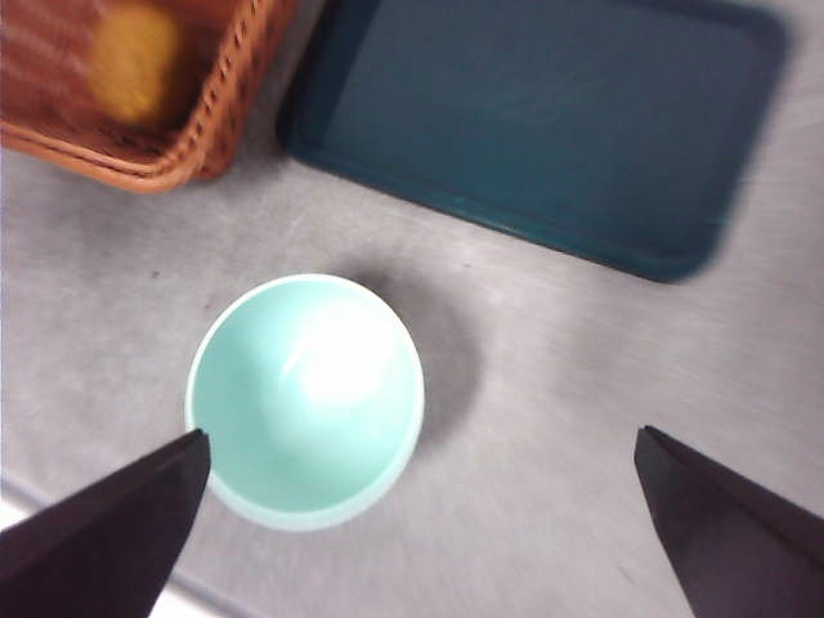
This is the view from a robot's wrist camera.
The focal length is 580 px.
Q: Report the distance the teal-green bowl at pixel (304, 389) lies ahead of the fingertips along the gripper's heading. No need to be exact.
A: ~19 centimeters.
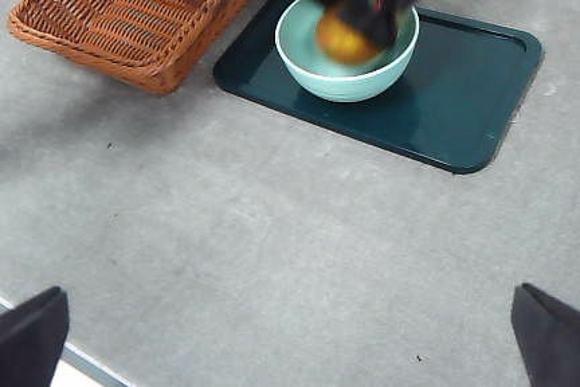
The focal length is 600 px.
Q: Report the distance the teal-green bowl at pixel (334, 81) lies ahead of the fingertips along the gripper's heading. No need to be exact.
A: ~37 centimeters.
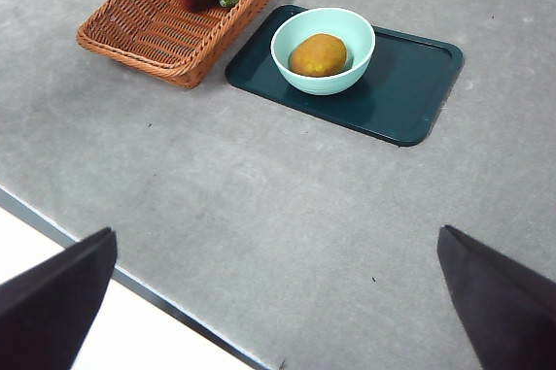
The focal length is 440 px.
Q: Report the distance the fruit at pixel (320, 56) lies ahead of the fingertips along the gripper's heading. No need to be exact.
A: ~40 centimeters.
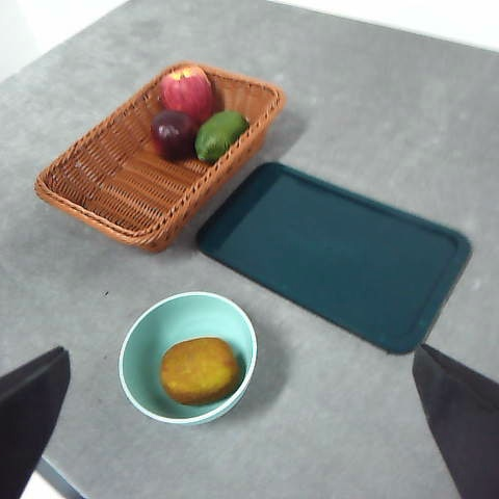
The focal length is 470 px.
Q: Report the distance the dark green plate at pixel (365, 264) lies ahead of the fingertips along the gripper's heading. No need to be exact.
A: ~35 centimeters.
